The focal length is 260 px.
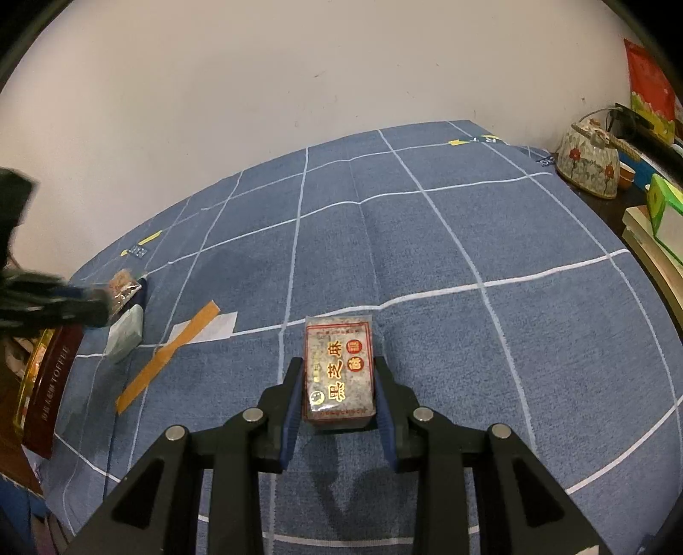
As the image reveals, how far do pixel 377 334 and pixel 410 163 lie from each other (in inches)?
8.83

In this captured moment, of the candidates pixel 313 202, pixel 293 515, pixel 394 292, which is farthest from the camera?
pixel 313 202

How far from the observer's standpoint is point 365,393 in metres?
0.10

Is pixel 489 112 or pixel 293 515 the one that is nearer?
pixel 293 515

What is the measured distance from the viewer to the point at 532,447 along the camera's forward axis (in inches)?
3.06

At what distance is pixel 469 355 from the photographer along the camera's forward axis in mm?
118

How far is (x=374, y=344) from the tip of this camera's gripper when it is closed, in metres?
0.02

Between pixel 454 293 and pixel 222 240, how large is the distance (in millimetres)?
240

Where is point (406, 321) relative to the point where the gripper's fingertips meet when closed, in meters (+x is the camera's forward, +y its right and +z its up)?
(0.013, 0.037, 0.022)

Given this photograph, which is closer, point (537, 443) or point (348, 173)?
point (537, 443)

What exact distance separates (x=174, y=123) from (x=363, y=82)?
34.0 cm

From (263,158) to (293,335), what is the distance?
387 millimetres

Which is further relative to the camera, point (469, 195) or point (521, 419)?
point (469, 195)

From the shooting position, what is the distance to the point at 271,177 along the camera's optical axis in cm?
35.3

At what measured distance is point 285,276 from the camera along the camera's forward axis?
0.19 m

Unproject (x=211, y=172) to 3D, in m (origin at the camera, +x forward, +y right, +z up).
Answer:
(0.422, -0.240, 0.235)

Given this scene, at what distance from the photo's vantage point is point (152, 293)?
0.25 meters

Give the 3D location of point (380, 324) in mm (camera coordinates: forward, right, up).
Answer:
(146, 24, -16)

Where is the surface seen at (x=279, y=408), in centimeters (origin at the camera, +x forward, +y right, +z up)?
(8.1, -1.9, -3.8)

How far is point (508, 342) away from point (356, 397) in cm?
8.5

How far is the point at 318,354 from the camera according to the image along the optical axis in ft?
0.37

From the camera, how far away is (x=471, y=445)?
0.06m

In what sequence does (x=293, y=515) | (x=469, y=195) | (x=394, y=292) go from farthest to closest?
(x=469, y=195), (x=394, y=292), (x=293, y=515)

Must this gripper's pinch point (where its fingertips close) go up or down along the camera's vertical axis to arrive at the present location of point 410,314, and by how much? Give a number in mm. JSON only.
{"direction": "up", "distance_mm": 26}

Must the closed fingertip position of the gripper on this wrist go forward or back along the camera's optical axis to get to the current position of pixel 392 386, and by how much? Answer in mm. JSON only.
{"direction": "back", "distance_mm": 36}

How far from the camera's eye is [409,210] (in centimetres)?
20.7

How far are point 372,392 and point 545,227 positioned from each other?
18.4cm
